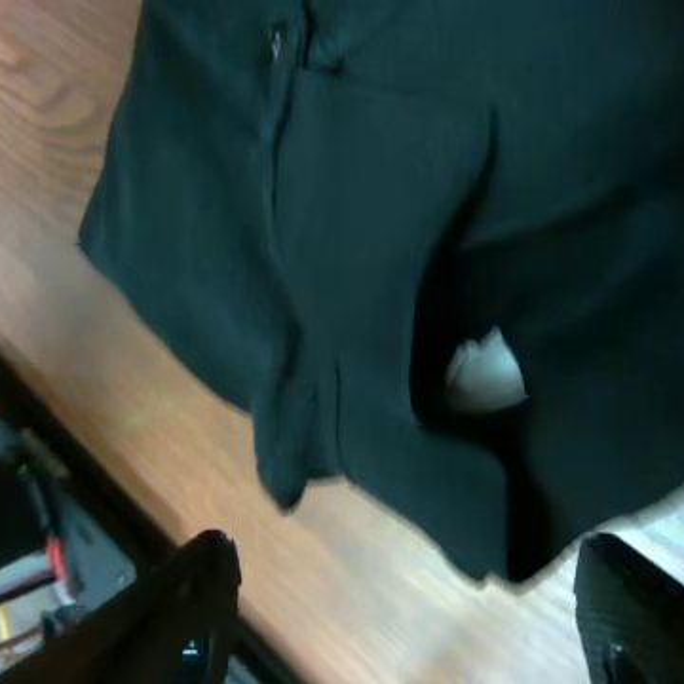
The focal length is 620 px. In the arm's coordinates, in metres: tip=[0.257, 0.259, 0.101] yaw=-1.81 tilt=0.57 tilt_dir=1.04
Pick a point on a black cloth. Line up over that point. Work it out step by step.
Black cloth: at (413, 173)
Going straight down, the gripper lands at: (554, 417)
Error right in the image ≈ -0.030 m
Error up in the image ≈ 0.057 m
Image right, in the arm's axes = (cos(yaw), sin(yaw)) = (cos(-1.81), sin(-1.81)) = (-0.237, -0.972)
Image up, in the arm's axes = (-sin(yaw), cos(yaw)) = (0.972, -0.237)
Move = error right × image right + error up × image up = -0.030 × (-0.237, -0.972) + 0.057 × (0.972, -0.237) = (0.063, 0.016) m
Goal = tip + move = (0.257, 0.259) + (0.063, 0.016) = (0.320, 0.275) m
Length of the move = √(0.063² + 0.016²) = 0.065 m
Lined up to begin with (within 0.02 m)? 0.065 ≥ 0.02, so no
